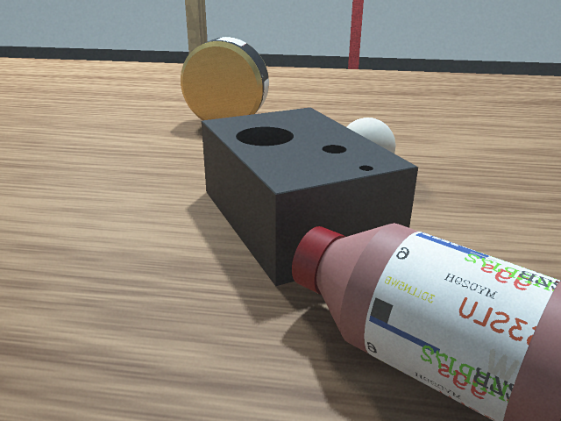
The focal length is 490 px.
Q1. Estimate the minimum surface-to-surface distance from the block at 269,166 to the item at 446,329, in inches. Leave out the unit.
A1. 0.5

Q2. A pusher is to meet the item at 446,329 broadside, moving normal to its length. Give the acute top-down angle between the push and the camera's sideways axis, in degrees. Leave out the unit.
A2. 51

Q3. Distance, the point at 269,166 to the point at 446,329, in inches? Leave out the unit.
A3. 5.3

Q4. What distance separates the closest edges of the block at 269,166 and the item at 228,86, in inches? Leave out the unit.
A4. 4.5

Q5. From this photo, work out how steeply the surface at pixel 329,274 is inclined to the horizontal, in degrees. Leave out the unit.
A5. 69

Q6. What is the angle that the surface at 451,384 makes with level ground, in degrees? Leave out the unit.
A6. 77

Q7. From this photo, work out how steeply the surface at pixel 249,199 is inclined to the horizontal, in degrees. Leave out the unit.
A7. 90

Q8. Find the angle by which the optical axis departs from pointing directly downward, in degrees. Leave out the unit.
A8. 62

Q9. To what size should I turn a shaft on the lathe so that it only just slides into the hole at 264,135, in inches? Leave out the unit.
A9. 1.5

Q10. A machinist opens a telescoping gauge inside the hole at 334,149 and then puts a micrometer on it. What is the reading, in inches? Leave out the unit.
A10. 0.6

